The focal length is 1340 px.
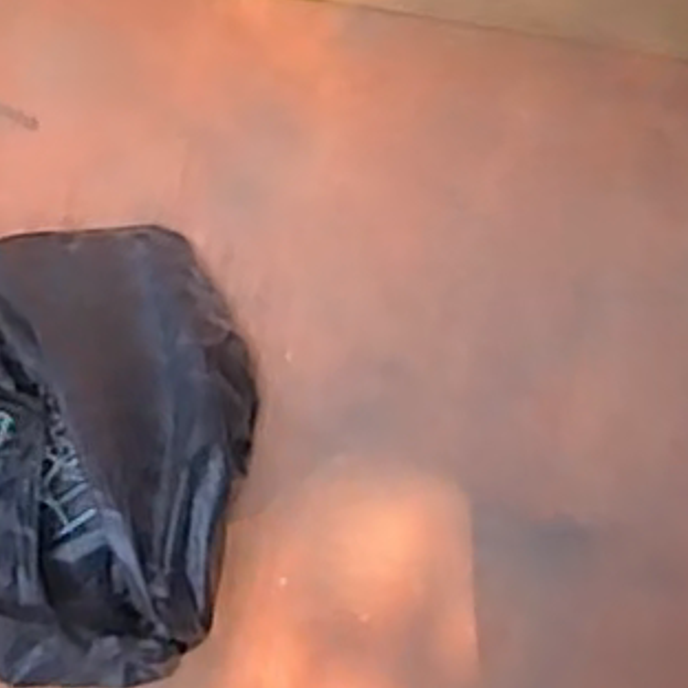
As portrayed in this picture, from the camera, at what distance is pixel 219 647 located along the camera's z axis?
0.72m

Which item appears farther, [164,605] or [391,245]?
[391,245]

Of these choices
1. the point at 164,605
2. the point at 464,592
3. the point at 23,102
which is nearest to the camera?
the point at 164,605

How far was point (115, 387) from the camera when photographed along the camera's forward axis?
25.54 inches

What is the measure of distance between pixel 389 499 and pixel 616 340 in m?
0.15

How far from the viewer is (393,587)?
0.71 meters

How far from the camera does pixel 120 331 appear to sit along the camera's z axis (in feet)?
2.14

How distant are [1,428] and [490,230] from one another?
0.29m

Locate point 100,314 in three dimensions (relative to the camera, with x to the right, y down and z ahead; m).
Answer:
(-0.117, -0.014, 0.653)

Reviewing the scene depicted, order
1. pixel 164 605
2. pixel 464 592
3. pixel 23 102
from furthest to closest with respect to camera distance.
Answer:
pixel 23 102, pixel 464 592, pixel 164 605

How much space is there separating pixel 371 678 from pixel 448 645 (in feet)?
0.15

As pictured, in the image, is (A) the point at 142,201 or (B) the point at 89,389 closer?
(B) the point at 89,389

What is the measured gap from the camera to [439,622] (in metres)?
0.71

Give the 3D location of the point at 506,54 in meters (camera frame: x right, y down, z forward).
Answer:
(0.089, -0.160, 0.732)

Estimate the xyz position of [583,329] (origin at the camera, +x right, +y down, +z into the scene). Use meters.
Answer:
(0.127, -0.008, 0.702)

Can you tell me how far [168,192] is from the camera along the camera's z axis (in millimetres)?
749

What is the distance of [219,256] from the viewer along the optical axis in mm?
738

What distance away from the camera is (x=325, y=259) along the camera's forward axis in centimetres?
72.7

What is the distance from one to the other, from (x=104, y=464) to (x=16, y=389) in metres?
0.09

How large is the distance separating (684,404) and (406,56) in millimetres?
242

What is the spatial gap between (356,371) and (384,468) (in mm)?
54

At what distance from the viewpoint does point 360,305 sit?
722 millimetres
